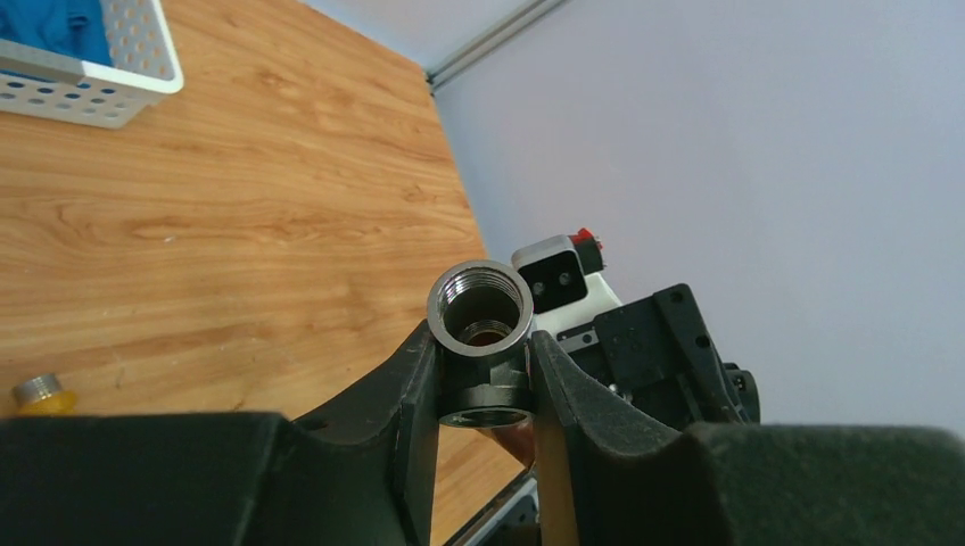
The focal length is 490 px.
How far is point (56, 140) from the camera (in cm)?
35.2
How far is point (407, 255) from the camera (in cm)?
66.0
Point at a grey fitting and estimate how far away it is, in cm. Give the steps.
Location: (480, 298)
Opposite edges: (480, 261), (480, 427)
Span in the image = 427 − 261 = 166 px
True span ≈ 4.3 cm
Depth = focal length × true span / span in the image = 490 × 4.3 / 166 = 12.7 cm
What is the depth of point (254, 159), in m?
0.50
